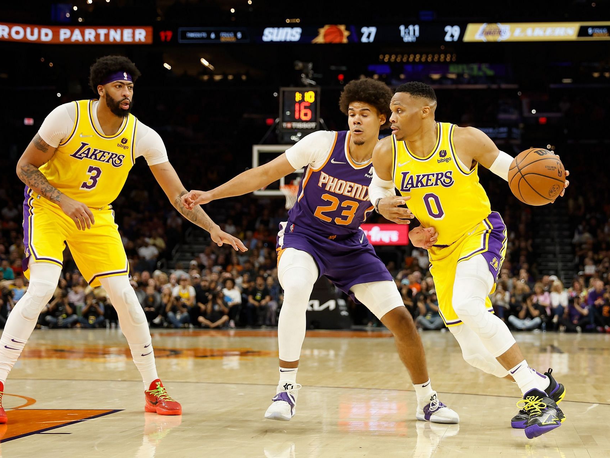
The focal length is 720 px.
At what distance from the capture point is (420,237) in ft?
14.5

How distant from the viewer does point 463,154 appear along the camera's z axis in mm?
4446

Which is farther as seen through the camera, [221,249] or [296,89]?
[221,249]

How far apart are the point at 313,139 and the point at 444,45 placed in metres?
17.6

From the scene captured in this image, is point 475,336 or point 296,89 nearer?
point 475,336

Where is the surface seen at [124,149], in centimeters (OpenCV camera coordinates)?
(-126, -55, 497)

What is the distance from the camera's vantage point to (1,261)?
16.7 metres

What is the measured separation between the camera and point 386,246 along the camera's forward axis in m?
18.7

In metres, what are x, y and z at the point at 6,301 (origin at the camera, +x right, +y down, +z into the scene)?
(-6.05, 1.47, 14.42)

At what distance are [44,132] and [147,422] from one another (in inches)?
78.9

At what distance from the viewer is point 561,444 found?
3.94m

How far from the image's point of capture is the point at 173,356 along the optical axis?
8857 mm

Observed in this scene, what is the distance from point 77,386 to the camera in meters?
5.99

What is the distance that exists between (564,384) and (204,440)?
398 cm

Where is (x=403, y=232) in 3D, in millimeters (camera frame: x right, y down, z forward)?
(2190, 75, 15889)

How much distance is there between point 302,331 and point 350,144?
1.29 metres

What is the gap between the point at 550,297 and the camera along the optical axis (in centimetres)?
1483

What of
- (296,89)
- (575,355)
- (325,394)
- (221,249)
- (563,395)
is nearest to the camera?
(563,395)

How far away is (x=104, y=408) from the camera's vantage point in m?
4.94

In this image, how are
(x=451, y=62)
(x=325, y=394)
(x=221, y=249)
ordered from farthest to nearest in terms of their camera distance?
(x=451, y=62) → (x=221, y=249) → (x=325, y=394)

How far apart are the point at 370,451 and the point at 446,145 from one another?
192 centimetres

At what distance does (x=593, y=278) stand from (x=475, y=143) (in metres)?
12.1
